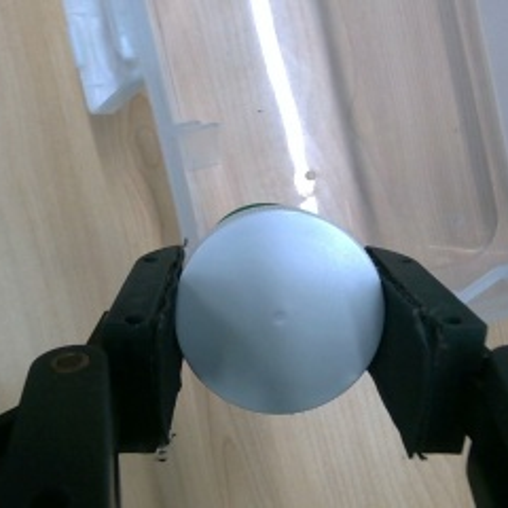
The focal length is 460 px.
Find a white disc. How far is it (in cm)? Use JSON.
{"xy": [280, 301], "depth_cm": 8.4}
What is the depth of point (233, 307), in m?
0.084
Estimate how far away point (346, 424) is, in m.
0.280
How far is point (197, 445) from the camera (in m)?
0.278
